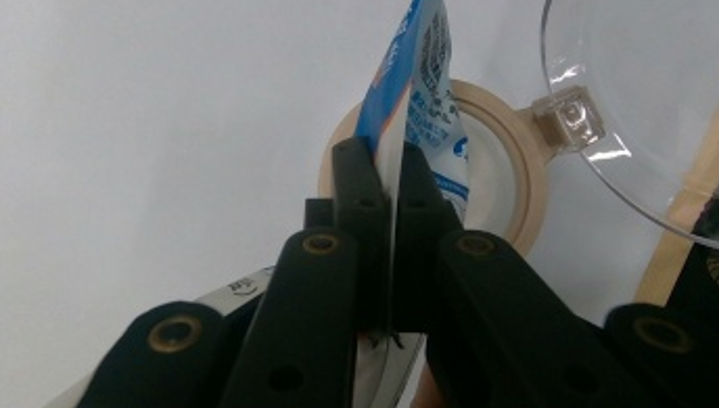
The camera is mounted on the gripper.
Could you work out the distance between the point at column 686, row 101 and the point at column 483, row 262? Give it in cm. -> 24.0
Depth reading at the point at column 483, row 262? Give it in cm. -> 7.5
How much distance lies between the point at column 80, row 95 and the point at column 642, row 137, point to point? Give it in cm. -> 31.8
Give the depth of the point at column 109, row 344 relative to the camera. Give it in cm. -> 26.7
